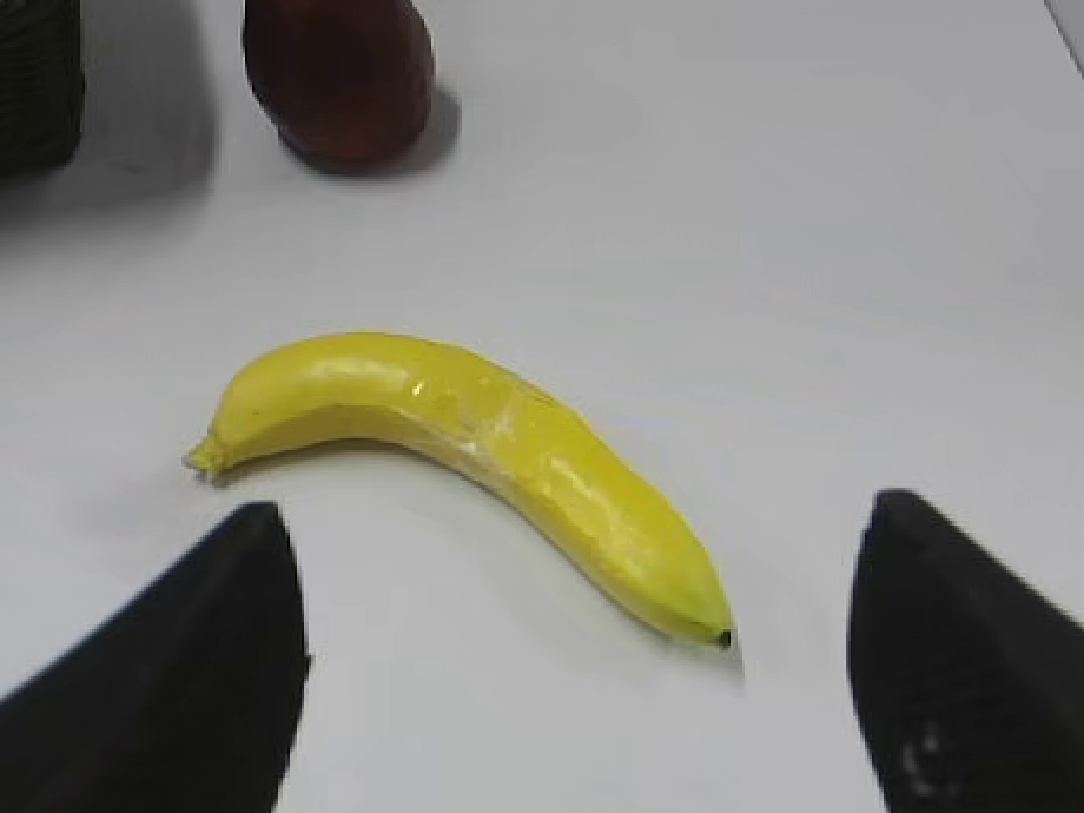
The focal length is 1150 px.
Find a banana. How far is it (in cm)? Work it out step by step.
Position in the image: (415, 394)
Opposite edges: (233, 377), (694, 535)
Apparent size = √((694 - 233)² + (535 - 377)²) = 487 px
Actual size ≈ 15.1 cm
Depth = focal length × actual size / apparent size = 1150 × 15.1 / 487 = 35.7 cm
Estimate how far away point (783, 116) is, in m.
0.48
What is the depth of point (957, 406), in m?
0.40
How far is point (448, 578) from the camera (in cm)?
35.2
